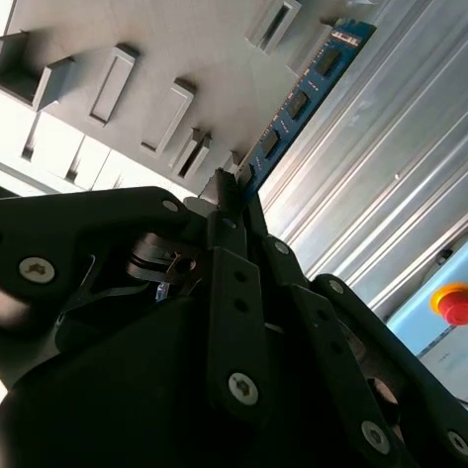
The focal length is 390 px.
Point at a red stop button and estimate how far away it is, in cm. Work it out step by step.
Location: (457, 304)
Edges: (447, 285), (461, 324)
Size in the image = sqrt((461 - 447)^2 + (324 - 285)^2) = 41 px
Real size ≈ 3.4 cm
Distance = focal length * real size / size in the image = 390 * 3.4 / 41 = 32.3 cm
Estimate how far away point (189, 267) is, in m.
0.118
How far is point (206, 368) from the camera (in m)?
0.068
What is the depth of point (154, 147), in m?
0.306
